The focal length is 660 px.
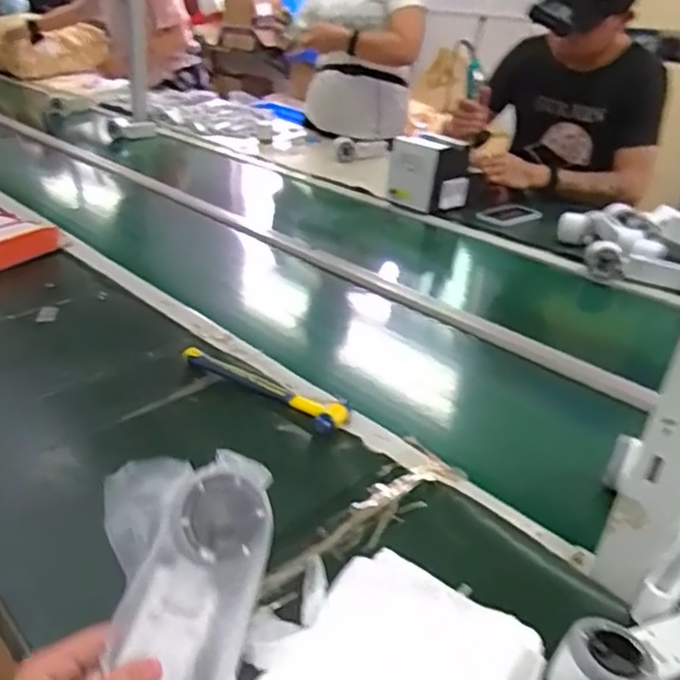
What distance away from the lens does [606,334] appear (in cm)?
130.7

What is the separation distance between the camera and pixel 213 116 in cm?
211.0

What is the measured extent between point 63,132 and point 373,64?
3.812ft

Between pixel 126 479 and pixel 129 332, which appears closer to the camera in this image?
pixel 126 479

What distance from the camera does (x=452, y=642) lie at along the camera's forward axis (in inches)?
19.12

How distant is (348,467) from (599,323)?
30.53 inches

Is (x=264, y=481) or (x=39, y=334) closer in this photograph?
(x=264, y=481)

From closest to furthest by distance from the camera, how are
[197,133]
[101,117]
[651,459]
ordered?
[651,459] → [197,133] → [101,117]

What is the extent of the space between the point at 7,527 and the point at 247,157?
55.28 inches

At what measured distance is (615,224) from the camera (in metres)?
1.37

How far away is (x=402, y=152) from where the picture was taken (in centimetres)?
156.2

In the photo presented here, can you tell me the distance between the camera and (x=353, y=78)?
205.3 cm

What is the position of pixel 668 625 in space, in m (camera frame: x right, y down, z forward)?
(0.252, 0.222, 0.527)

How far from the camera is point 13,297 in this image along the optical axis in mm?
1011

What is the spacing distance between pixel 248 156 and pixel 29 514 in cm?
140.9

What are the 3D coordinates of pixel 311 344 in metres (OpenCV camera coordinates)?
(-0.104, 0.017, 2.340)

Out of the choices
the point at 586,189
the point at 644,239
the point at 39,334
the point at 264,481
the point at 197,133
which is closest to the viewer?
the point at 264,481

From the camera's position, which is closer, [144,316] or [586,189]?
[144,316]

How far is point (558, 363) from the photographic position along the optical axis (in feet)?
3.18

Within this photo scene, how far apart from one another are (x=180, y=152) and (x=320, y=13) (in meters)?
0.57

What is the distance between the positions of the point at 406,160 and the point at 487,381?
920 millimetres

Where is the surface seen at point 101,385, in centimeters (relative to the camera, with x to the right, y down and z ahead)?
(-30.6, 5.8, 81.3)

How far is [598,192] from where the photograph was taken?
1.57m
